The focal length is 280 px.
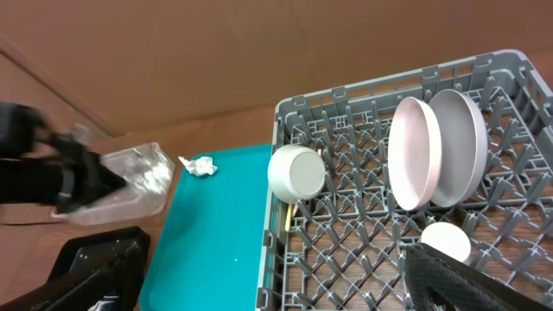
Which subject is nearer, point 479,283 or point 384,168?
point 479,283

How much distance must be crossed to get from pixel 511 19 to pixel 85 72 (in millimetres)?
1097

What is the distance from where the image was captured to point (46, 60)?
834mm

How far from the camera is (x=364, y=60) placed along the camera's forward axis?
0.68 meters

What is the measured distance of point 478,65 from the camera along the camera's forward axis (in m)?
0.55

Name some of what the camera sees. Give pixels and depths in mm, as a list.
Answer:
- plain brown panel (216, 52): 721 mm

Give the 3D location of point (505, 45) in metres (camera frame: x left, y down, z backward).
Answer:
(-0.506, -0.238, -0.609)

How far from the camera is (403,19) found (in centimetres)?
59.1

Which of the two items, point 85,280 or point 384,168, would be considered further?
point 384,168

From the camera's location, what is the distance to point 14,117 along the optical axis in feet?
1.14

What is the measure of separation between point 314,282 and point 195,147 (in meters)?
0.54

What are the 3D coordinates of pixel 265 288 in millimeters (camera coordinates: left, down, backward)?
(13, 217, -449)

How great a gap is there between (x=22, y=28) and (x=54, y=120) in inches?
12.57

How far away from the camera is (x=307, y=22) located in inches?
24.53

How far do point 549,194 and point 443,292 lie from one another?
1.765 ft

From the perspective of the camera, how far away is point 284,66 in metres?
0.73

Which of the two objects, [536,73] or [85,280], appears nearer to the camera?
[85,280]

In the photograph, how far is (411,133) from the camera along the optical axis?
48.6cm
